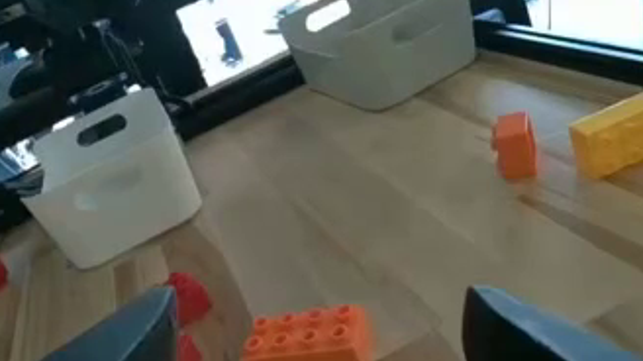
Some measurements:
(1) If one sentence says the orange brick located at (514, 144) is not left of centre and another says the orange brick located at (514, 144) is not right of centre, which sentence is correct, the first or the second?
Solution: the first
(2) For someone standing across from the camera and looking straight back at it, is the orange brick located at (514, 144) to the right or left of the red block located at (191, 352)?
Solution: left
(3) After mirroring the image left-to-right, would the red block located at (191, 352) sit to the right or left of the yellow block located at (640, 126)?
Solution: right
